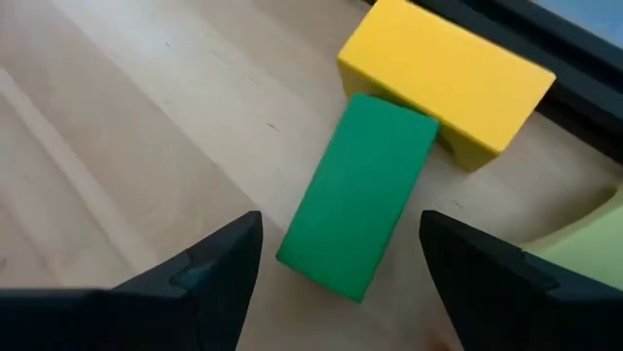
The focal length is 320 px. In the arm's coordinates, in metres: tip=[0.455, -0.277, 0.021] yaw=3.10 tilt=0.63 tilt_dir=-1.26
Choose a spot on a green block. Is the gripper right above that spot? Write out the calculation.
Green block: pixel (360, 195)
Going straight down, the gripper lands at: (340, 226)
Error right in the image ≈ 0.009 m
Error up in the image ≈ 0.008 m
Image right, in the arm's axes = (cos(yaw), sin(yaw)) = (cos(3.10), sin(3.10)) = (-0.999, 0.042)
Image up, in the arm's axes = (-sin(yaw), cos(yaw)) = (-0.042, -0.999)
Move = error right * image right + error up * image up = 0.009 * (-0.999, 0.042) + 0.008 * (-0.042, -0.999) = (-0.009, -0.008) m
New position = tip + move = (0.455, -0.277) + (-0.009, -0.008) = (0.446, -0.285) m
Length of the move = sqrt((-0.009)^2 + (-0.008)^2) = 0.012 m
Lined up (within 0.02 m)? 0.012 < 0.02, so yes
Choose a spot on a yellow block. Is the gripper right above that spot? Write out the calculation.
Yellow block: pixel (448, 79)
Going straight down, the gripper lands at: (340, 226)
Error right in the image ≈ 0.037 m
Error up in the image ≈ 0.044 m
Image right, in the arm's axes = (cos(yaw), sin(yaw)) = (cos(3.10), sin(3.10)) = (-0.999, 0.042)
Image up, in the arm's axes = (-sin(yaw), cos(yaw)) = (-0.042, -0.999)
Move = error right * image right + error up * image up = 0.037 * (-0.999, 0.042) + 0.044 * (-0.042, -0.999) = (-0.039, -0.042) m
New position = tip + move = (0.455, -0.277) + (-0.039, -0.042) = (0.416, -0.319) m
Length of the move = sqrt((-0.039)^2 + (-0.042)^2) = 0.057 m
Lined up (within 0.02 m)? 0.057 >= 0.02, so no
